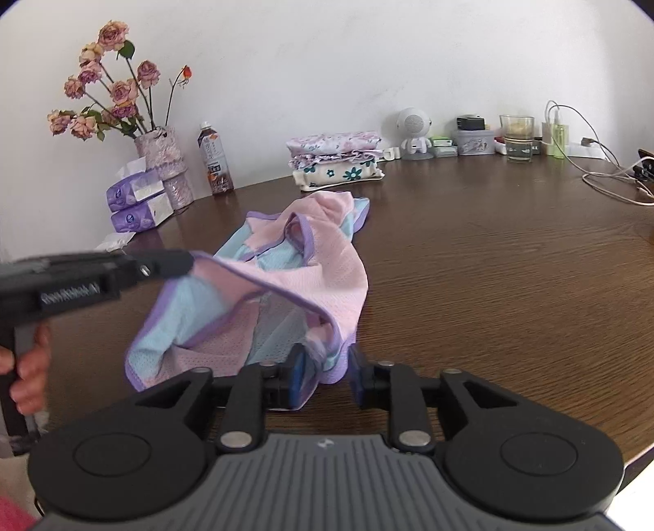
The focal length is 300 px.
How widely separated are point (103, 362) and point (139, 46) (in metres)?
0.947

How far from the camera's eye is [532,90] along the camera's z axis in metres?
0.601

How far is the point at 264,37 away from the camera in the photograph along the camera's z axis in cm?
61.2

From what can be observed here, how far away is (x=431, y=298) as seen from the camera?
23.2 cm

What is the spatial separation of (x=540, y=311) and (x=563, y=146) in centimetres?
66.6

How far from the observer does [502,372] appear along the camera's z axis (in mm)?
156

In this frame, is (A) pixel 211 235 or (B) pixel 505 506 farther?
(A) pixel 211 235

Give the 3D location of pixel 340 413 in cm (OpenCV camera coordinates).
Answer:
(0.8, 7.7, 16.0)

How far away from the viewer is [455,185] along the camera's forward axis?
1.539 feet

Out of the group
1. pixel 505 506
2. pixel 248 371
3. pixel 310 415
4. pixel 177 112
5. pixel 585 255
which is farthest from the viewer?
pixel 177 112

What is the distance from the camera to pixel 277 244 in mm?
356

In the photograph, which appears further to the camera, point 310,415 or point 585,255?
point 585,255

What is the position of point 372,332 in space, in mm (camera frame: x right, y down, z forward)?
(33, 40, 214)

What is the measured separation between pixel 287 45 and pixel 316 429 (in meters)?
0.838

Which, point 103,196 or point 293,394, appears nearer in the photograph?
point 293,394

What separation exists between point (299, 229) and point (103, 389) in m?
0.270

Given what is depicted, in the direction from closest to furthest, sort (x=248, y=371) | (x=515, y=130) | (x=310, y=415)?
1. (x=248, y=371)
2. (x=310, y=415)
3. (x=515, y=130)

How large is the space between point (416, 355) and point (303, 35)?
2.640 ft

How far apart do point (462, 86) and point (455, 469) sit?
873mm

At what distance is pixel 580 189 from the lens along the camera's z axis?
1.228 ft

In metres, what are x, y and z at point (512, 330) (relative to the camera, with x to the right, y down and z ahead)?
(0.128, 0.037, 0.181)

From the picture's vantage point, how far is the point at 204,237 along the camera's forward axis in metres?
0.490

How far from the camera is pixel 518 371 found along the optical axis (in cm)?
15.2
